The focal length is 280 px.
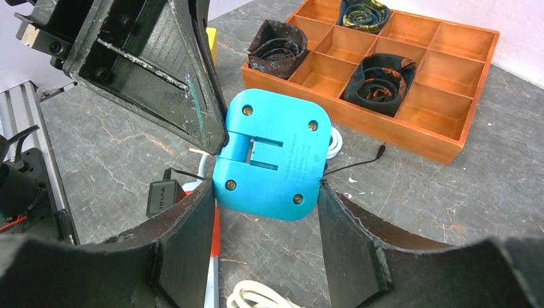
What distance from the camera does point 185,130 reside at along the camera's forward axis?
0.480 feet

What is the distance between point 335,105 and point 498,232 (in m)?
0.257

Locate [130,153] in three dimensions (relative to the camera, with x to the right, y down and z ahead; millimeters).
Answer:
(-229, -2, 450)

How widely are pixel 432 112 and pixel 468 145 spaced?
0.070m

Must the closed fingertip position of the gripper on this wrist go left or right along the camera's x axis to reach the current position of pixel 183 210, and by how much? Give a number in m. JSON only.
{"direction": "left", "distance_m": 0.030}

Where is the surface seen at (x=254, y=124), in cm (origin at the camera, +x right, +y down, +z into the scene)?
(-0.9, -1.6, 14.5)

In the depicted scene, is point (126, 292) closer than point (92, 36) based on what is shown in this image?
Yes

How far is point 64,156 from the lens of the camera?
18.11 inches

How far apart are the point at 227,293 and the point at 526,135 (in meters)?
0.466

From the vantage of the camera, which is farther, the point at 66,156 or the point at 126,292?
the point at 66,156

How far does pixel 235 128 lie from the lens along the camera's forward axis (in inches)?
5.67

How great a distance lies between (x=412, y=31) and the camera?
51.0cm

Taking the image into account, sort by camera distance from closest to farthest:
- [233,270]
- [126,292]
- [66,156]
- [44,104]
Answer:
[126,292] → [233,270] → [66,156] → [44,104]

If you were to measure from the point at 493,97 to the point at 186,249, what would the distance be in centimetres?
53.3

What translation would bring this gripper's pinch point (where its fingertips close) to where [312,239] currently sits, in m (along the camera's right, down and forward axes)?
(0.054, 0.089, 0.198)

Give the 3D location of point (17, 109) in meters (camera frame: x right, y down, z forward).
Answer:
(-0.492, -0.088, 0.534)

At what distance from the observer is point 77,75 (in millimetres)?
135

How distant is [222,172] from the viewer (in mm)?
142

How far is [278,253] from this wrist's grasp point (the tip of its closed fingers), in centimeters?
21.9

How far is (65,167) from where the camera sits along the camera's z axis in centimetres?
44.9

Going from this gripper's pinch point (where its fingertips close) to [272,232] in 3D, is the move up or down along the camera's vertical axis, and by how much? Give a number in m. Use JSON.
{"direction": "down", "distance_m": 0.083}

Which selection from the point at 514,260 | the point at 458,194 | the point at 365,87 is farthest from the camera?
the point at 365,87

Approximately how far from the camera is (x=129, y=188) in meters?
0.414

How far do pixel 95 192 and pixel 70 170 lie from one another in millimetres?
72

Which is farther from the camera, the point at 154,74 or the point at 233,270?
the point at 233,270

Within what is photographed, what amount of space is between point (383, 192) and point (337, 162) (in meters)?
0.075

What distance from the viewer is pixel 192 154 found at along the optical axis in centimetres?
43.6
